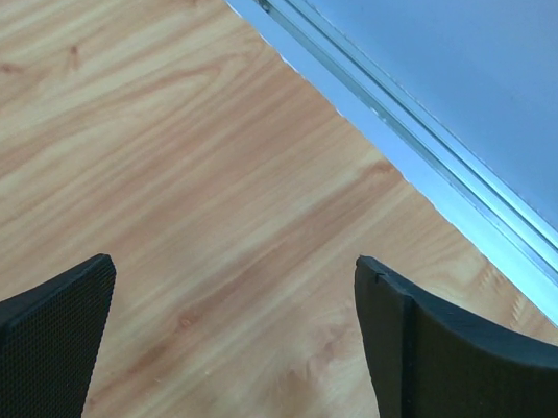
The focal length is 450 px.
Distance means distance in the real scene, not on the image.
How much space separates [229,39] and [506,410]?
268 mm

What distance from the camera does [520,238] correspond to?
0.284m

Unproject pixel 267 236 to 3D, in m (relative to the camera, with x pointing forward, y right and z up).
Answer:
(0.237, -0.006, -0.014)

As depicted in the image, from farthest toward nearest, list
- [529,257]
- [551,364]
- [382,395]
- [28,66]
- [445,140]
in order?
[445,140], [529,257], [28,66], [382,395], [551,364]

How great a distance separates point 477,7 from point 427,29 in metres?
0.037

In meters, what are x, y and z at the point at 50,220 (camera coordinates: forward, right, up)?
(0.223, -0.117, -0.006)

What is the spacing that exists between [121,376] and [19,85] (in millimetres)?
175

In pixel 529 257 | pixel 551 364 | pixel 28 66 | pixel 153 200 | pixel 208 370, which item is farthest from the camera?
pixel 529 257

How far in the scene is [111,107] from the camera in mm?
253

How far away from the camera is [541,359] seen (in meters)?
0.069

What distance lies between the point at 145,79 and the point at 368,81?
0.148m

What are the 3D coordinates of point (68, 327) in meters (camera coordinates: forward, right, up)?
(0.110, -0.054, -0.030)

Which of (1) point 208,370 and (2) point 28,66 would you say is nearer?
(1) point 208,370

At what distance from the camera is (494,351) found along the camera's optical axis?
0.245ft

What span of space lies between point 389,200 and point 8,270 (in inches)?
7.96

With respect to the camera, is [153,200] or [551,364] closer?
[551,364]

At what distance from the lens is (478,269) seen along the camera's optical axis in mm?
248

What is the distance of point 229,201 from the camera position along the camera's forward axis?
0.242m

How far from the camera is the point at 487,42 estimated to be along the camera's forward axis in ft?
0.886

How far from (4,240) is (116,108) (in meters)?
0.093

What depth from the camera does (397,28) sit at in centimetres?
31.0

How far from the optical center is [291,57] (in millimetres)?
297
